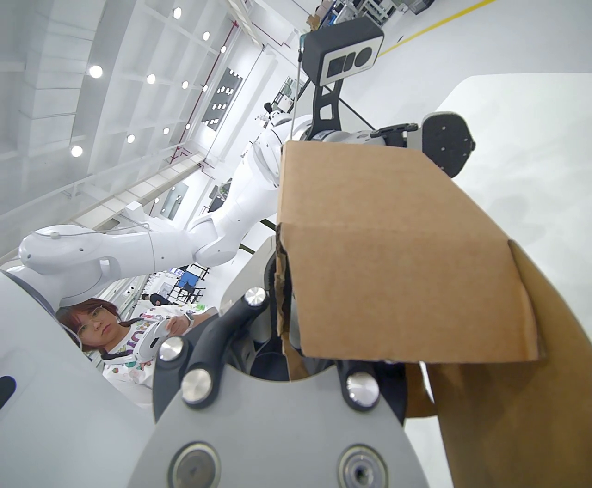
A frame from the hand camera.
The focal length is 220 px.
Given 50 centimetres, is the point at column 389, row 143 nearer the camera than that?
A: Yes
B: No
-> A
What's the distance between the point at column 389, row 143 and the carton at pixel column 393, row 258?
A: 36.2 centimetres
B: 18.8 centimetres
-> B
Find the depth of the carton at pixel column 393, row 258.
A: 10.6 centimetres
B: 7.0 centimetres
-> B
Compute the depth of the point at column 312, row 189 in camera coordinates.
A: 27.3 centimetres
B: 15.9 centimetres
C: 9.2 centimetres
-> C
